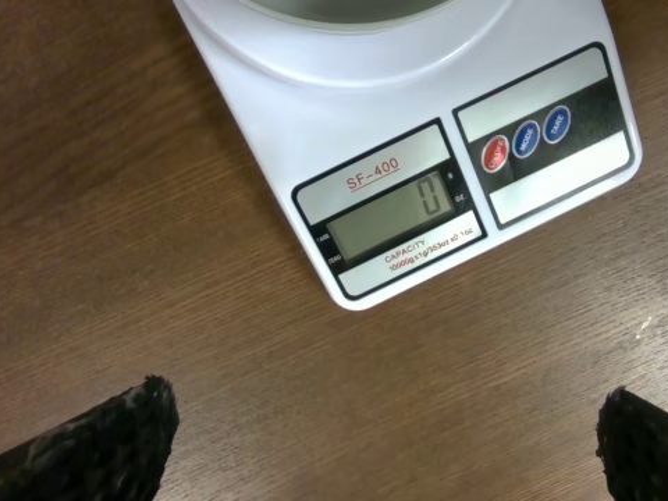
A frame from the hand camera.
Question: how far forward must the claw go to be level with the scale at (x=433, y=113)
(1) 1.8 inches
(2) 4.6 inches
(3) 7.2 inches
(4) 2.9 inches
Answer: 2

Question: how far forward must the claw go to be level with the small display at (x=415, y=203)
(1) 2.1 inches
(2) 4.3 inches
Answer: 2

Question: distance left right from fingers to the small display at (x=415, y=203)?
Answer: Right by 0.3 inches

Question: Give the horizontal offset in the image from the fingertips to the scale at (x=433, y=113).
Answer: Right by 0.6 inches

Question: In the gripper's frame of reference, is the scale at (x=433, y=113) up or down from the jaws' axis, and how much?
(1) up by 1.7 inches
(2) down by 1.7 inches
Answer: 1

